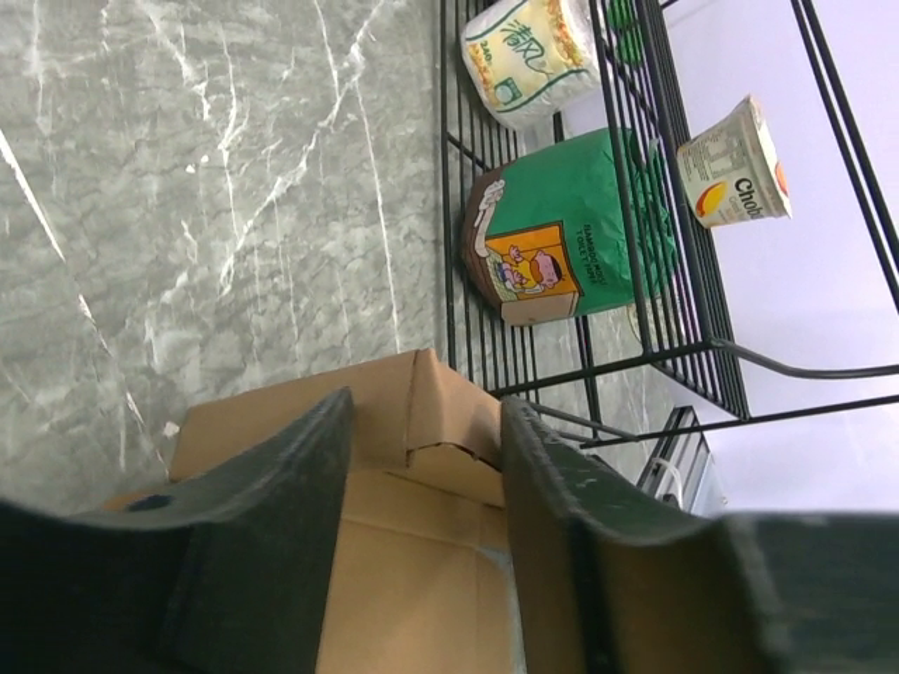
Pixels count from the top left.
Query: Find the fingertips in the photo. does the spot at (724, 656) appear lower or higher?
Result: lower
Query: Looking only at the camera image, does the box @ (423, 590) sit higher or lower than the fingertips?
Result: lower
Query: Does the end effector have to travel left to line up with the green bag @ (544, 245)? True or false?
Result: false
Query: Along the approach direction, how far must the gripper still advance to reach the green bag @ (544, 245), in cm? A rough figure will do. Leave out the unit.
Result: 18
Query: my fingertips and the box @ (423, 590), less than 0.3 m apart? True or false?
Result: true
